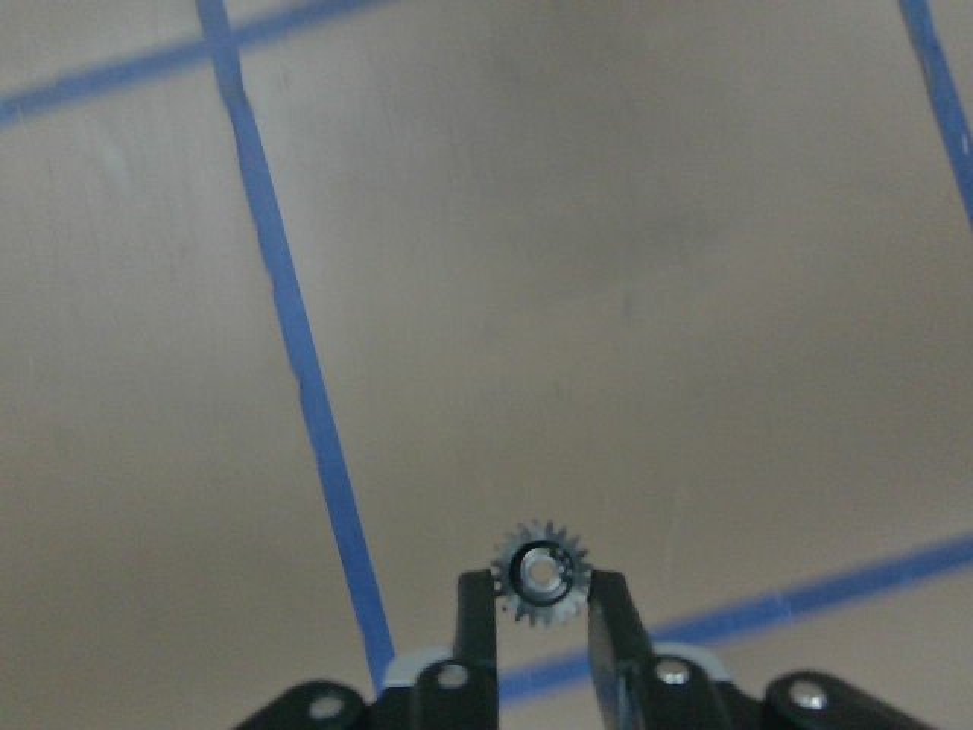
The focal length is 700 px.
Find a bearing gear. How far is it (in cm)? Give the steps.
Position in the image: (541, 574)
Edge pixels: (493, 572), (590, 572)
Size in pixels = 590 − 493 = 97 px
Real size ≈ 2.2 cm
Distance from the camera = focal length × real size / size in pixels = 700 × 2.2 / 97 = 15.9 cm
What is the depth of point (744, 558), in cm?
23.8
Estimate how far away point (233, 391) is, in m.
0.251
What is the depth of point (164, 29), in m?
0.259
